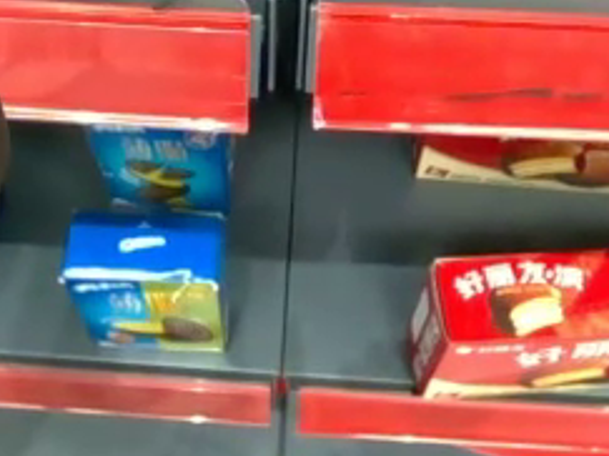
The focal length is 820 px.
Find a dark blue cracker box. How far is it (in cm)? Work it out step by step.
Pixel: (139, 276)
Endpoints: (63, 281), (219, 281)
Size in pixels = 219 - 63 = 156 px
Physical size ~ 9.2 cm
Depth = focal length * physical size / size in pixels = 820 * 9.2 / 156 = 48.4 cm
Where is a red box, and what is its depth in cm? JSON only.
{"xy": [535, 319], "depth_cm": 47.6}
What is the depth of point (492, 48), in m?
0.23
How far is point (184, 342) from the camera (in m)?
0.55
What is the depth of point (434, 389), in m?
0.53
